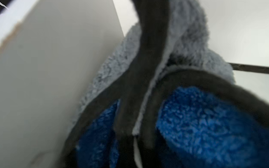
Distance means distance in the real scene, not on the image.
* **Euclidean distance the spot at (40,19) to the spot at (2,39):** 1.4 cm
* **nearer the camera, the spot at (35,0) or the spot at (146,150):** The spot at (35,0)
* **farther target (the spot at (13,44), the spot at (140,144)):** The spot at (140,144)
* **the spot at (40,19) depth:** 5.3 cm
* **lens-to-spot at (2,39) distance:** 4.6 cm
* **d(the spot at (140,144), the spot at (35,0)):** 7.2 cm
